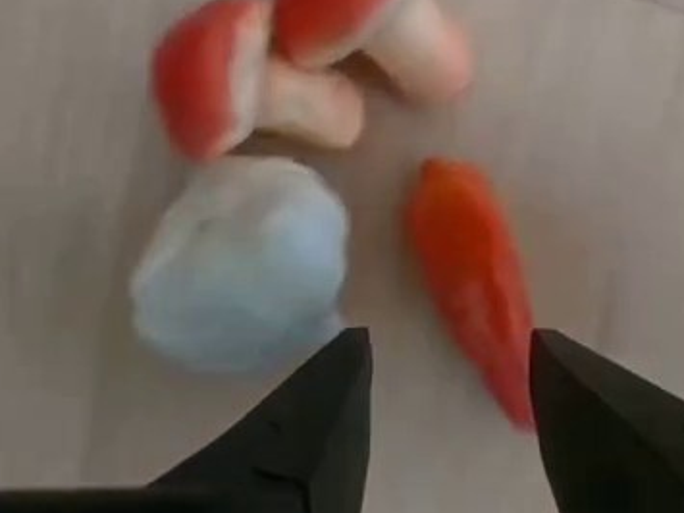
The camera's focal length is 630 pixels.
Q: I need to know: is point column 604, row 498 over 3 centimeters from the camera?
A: Yes
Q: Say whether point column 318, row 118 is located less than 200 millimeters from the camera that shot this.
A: Yes
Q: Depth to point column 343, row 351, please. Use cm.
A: 9.3 centimeters
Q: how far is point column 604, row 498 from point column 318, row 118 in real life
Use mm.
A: 66 millimeters
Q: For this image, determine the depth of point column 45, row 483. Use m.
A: 0.123 meters
